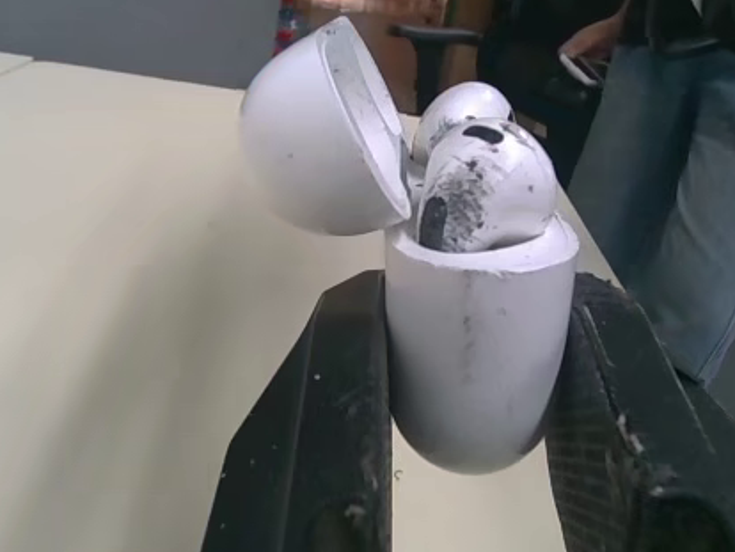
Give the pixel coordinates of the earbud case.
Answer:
[478, 325]

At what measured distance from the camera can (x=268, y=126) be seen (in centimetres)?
7.1

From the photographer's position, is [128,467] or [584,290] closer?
[584,290]

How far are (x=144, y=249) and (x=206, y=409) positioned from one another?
11.1cm

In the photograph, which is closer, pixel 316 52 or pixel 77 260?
pixel 316 52

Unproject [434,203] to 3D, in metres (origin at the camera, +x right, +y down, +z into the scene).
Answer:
(0.007, -0.008, 0.071)

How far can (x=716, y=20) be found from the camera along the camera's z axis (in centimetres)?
30.2

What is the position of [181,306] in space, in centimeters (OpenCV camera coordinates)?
(-7.3, 1.1, 27.8)

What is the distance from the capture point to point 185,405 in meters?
0.23

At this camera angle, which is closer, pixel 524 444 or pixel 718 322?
pixel 524 444

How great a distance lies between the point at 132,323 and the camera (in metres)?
0.26

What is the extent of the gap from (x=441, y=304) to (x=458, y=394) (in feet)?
0.04

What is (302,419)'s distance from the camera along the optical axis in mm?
65

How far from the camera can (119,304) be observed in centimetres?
27.3

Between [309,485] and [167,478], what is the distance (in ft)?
0.50

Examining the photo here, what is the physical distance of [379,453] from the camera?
63 mm

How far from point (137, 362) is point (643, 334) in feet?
0.68

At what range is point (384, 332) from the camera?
74 mm
